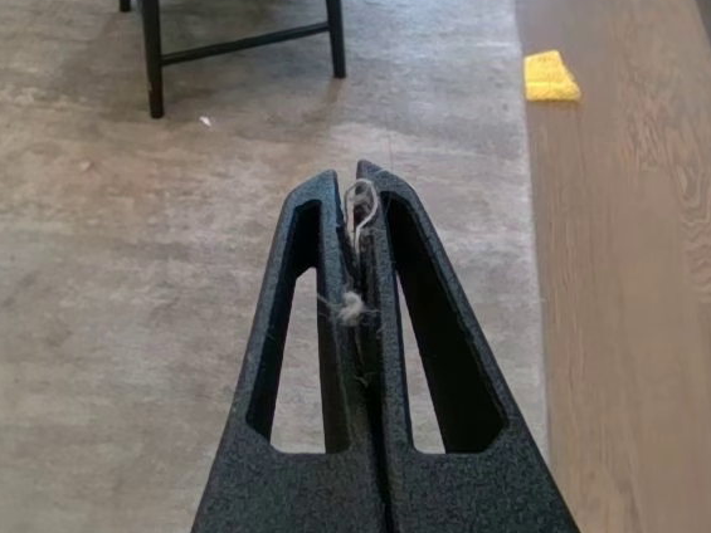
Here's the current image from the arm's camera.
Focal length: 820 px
What's the depth to the spot at (612,445)? Round it. About 1.3 meters
Which sits in front relative to the camera, the spot at (24,451) or the spot at (214,96)? The spot at (24,451)
In this photo, does the spot at (704,226) lie less than 3 meters from the point the shot was taken from? Yes
